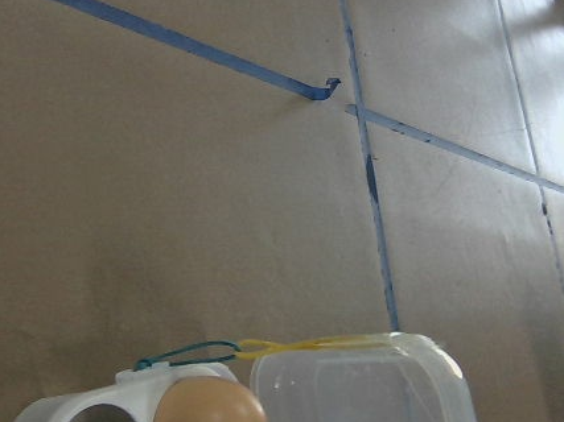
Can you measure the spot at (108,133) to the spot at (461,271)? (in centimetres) It comes to 38.5 centimetres.
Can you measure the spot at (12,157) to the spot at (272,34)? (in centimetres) It comes to 22.9 centimetres.
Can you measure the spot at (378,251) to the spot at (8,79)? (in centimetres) It comes to 30.0 centimetres.
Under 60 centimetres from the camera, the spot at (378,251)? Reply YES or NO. YES
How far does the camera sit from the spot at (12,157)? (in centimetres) About 25.8 centimetres from the camera.
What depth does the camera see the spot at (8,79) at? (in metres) About 0.264 metres from the camera.
